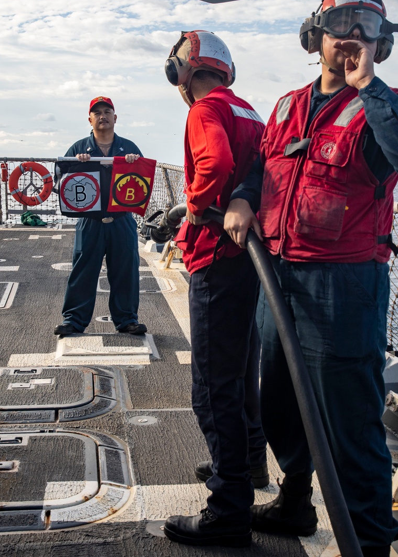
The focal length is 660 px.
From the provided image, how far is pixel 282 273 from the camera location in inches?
89.2

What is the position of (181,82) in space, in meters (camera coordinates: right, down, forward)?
(-0.07, -0.83, 2.83)

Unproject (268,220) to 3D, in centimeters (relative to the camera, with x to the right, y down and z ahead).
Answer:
(24, -20, 234)

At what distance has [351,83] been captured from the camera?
2.04m

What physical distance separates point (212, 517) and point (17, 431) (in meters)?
1.43

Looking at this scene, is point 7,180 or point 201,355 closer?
point 201,355

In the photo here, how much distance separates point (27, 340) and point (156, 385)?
4.89 feet

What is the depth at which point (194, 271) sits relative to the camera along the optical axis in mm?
2723

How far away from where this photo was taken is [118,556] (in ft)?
8.10

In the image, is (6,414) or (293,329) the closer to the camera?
(293,329)

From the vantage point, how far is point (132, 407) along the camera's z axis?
13.2 ft

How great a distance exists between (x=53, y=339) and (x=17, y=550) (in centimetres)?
310

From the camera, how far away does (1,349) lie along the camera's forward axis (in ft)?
17.0

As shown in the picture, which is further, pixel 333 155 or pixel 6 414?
pixel 6 414

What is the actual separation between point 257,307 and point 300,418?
0.46 meters

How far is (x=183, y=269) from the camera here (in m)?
8.70

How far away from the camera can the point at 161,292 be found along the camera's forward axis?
7397 millimetres

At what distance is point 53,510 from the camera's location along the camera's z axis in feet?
9.06

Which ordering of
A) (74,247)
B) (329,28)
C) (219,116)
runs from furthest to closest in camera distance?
(74,247), (219,116), (329,28)

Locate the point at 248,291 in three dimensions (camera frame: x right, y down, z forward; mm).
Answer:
(198, 53, 2654)

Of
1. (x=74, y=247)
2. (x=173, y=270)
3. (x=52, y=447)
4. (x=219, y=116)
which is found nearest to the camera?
(x=219, y=116)

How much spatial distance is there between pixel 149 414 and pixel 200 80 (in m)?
2.01

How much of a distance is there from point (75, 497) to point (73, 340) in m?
2.58
